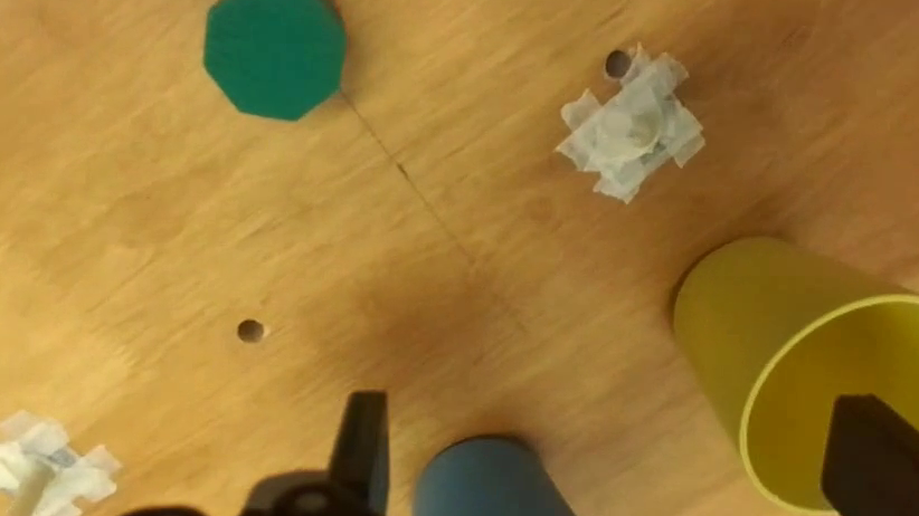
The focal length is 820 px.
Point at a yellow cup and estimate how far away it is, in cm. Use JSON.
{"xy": [802, 333], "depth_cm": 23.3}
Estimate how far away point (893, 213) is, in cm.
31.5
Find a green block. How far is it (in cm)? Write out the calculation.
Location: (275, 45)
Opposite edges: (222, 88), (331, 3)
Apparent size = √((331 − 222)² + (88 − 3)²) = 138 px
Real size ≈ 3.8 cm
Distance from the camera = focal length × real size ÷ apparent size = 820 × 3.8 ÷ 138 = 22.6 cm
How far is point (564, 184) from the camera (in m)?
0.29
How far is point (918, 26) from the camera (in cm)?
28.5
